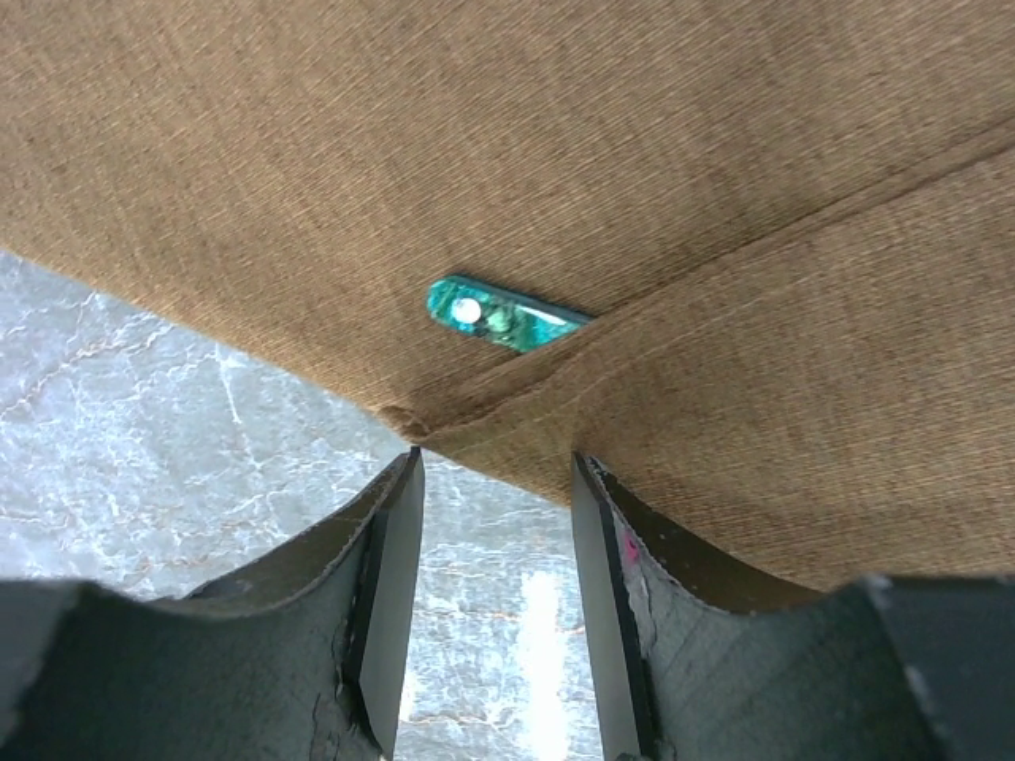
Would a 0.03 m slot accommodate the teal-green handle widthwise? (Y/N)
Y.
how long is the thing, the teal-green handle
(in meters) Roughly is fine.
Approx. 0.04 m.
